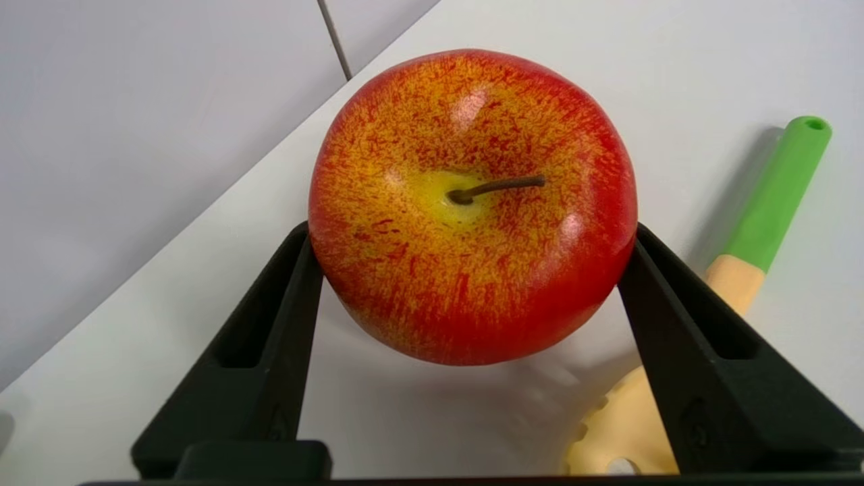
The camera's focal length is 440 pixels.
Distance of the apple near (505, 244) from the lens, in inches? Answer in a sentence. From the lens, the apple near (505, 244) is about 3.4 inches away.
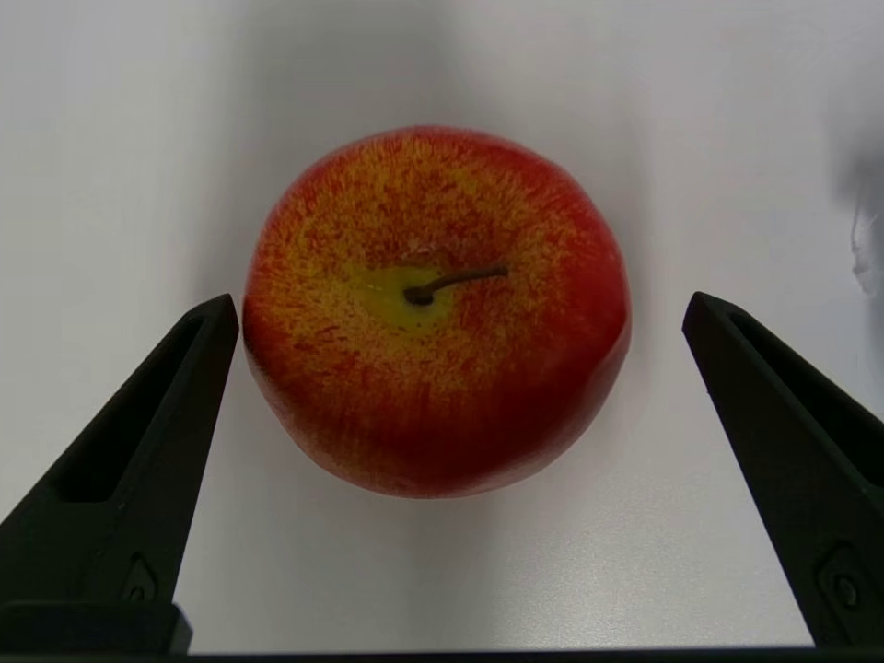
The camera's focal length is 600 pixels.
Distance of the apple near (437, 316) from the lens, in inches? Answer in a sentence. From the lens, the apple near (437, 316) is about 4.2 inches away.
